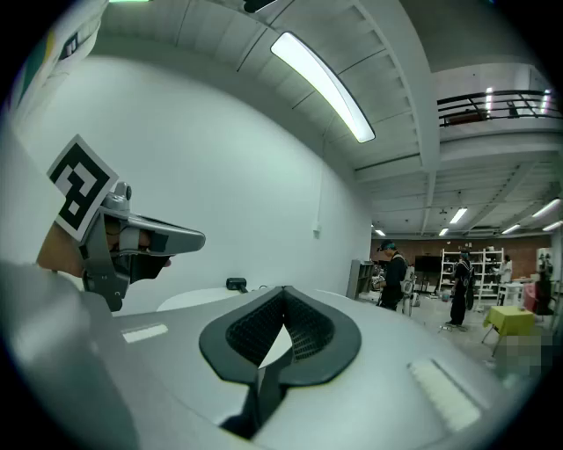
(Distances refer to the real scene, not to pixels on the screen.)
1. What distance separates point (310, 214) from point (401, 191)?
2603mm
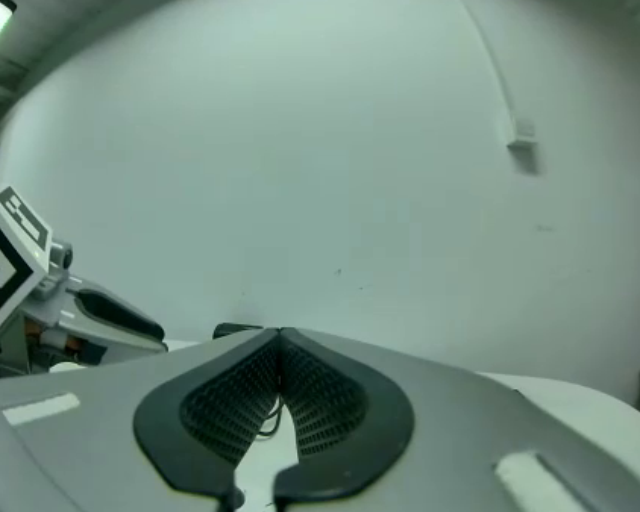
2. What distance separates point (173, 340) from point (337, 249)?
528mm
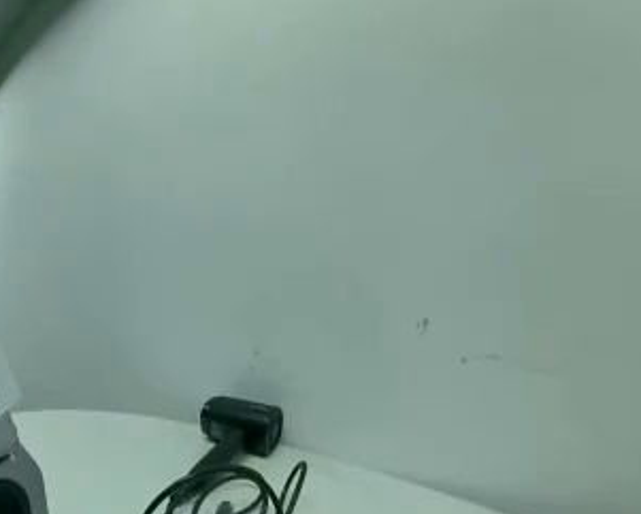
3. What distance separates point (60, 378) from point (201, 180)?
738mm
